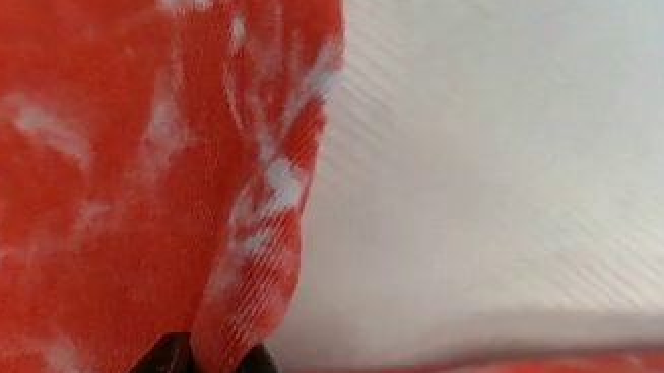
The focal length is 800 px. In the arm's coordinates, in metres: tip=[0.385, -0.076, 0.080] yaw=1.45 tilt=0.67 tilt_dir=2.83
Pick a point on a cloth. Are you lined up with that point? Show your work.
Cloth: pixel (63, 78)
Where the gripper would land if lowered straight down: (213, 354)
Error right in the image ≈ -0.029 m
Error up in the image ≈ 0.051 m
Image right, in the arm's axes = (cos(yaw), sin(yaw)) = (cos(1.45), sin(1.45)) = (0.121, 0.993)
Image up, in the arm's axes = (-sin(yaw), cos(yaw)) = (-0.993, 0.121)
Move = error right × image right + error up × image up = -0.029 × (0.121, 0.993) + 0.051 × (-0.993, 0.121) = (-0.054, -0.023) m
Target = tip + move = (0.385, -0.076) + (-0.054, -0.023) = (0.331, -0.099) m
Length of the move = √((-0.054)² + (-0.023)²) = 0.059 m
Lined up (within 0.02 m)? 0.059 ≥ 0.02, so no
